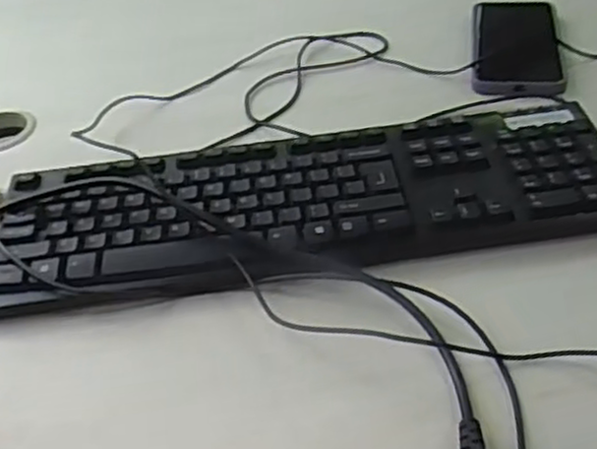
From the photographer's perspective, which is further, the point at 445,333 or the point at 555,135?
the point at 555,135

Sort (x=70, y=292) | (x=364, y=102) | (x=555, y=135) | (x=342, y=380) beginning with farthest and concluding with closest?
(x=364, y=102), (x=555, y=135), (x=70, y=292), (x=342, y=380)

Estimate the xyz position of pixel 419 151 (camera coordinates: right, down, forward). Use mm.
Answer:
(89, -54, 548)

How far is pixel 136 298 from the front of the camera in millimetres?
501

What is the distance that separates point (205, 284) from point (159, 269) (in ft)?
0.10

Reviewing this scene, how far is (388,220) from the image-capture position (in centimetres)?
49.9

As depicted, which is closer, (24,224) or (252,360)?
(252,360)

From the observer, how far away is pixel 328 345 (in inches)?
17.95

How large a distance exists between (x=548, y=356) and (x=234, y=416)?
0.18m

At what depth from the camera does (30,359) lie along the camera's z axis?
1.548ft

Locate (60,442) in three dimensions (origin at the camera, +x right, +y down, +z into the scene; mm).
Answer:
(-133, 121, 423)

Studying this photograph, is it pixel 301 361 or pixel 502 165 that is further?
pixel 502 165

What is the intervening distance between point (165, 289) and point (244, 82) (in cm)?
26.5

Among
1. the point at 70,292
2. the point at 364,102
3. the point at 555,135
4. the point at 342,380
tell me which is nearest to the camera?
the point at 342,380

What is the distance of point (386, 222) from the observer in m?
0.50

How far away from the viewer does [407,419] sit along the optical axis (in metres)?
0.41

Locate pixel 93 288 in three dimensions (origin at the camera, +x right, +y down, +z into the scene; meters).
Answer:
(-0.134, 0.042, 0.495)

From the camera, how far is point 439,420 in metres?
0.41

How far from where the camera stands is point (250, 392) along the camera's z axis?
0.43 meters

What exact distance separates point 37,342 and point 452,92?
0.40 metres

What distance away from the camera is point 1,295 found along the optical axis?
0.49 meters

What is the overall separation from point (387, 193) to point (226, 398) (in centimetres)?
18.0

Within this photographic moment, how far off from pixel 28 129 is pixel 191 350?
1.046 feet
